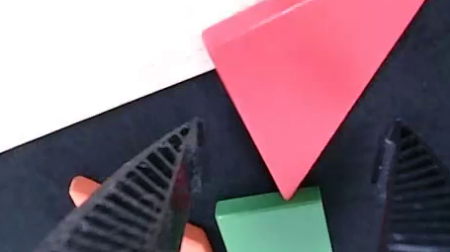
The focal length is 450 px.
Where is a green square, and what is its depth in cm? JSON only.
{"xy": [276, 239], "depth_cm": 15.4}
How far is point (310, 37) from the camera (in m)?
0.12
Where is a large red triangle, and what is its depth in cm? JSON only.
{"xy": [296, 56], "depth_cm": 12.1}
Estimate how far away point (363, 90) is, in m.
0.14
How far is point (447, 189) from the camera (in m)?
0.10
